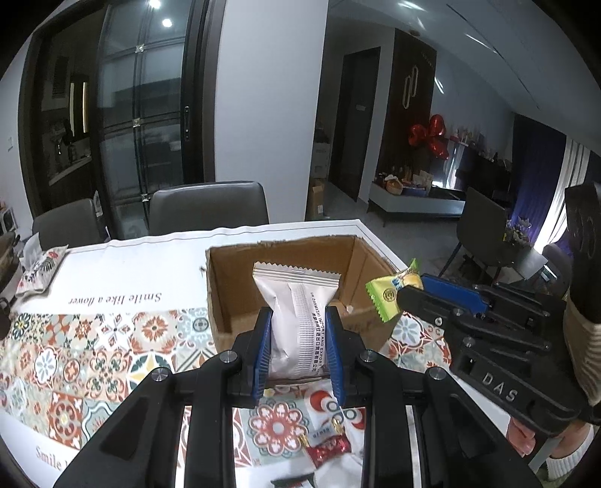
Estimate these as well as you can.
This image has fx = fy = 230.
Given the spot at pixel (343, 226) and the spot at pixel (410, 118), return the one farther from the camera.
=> the spot at pixel (410, 118)
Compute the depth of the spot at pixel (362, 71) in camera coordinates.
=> 2.24 m
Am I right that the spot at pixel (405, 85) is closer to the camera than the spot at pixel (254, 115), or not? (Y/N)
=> N
